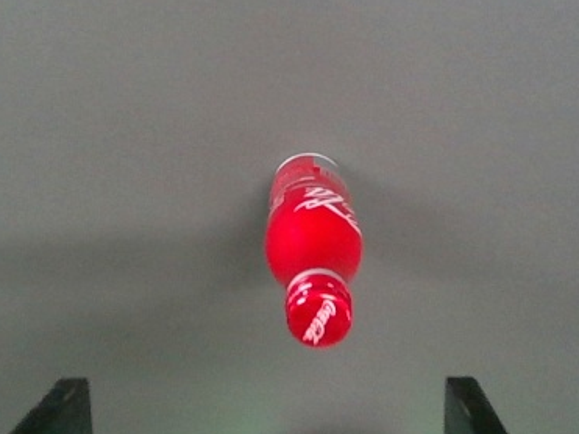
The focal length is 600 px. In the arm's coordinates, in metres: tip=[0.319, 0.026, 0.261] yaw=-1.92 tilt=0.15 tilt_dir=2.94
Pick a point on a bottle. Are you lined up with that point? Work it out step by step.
Bottle: at (314, 234)
Spot straight below the gripper: (277, 154)
Gap right in the picture ≈ 0.019 m
Gap up in the picture ≈ -0.011 m
Picture right, in the arm's axes = (cos(yaw), sin(yaw)) = (cos(-1.92), sin(-1.92)) = (-0.342, -0.940)
Picture up, in the arm's axes = (-sin(yaw), cos(yaw)) = (0.940, -0.342)
Move = gap right × picture right + gap up × picture up = 0.019 × (-0.342, -0.940) + (-0.011) × (0.940, -0.342) = (-0.017, -0.014) m
New position = tip + move = (0.319, 0.026) + (-0.017, -0.014) = (0.302, 0.012) m
Length of the move = √((-0.017)² + (-0.014)²) = 0.022 m
Lined up (within 0.02 m)? 0.022 ≥ 0.02, so no
